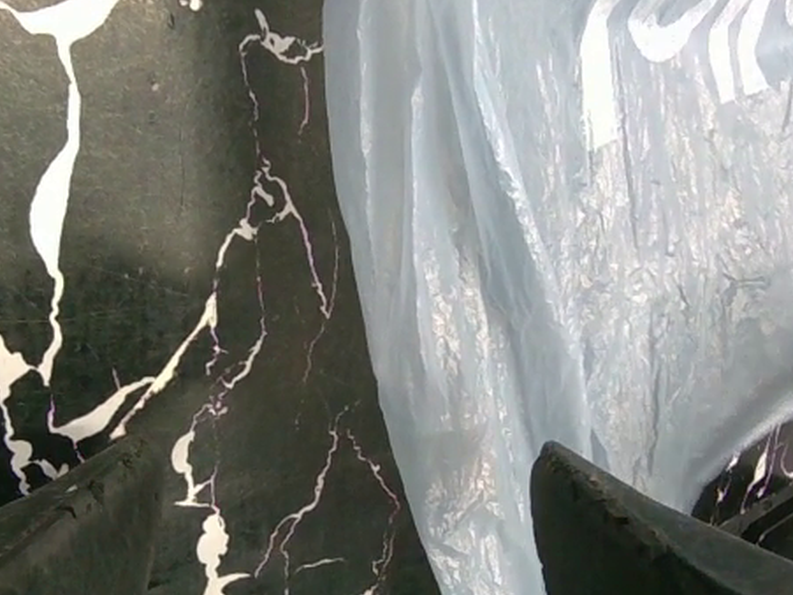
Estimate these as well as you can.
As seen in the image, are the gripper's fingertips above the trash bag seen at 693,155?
no

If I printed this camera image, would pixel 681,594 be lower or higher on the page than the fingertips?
lower

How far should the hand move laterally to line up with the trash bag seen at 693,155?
right: 11.6 cm

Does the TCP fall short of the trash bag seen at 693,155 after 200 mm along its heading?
no

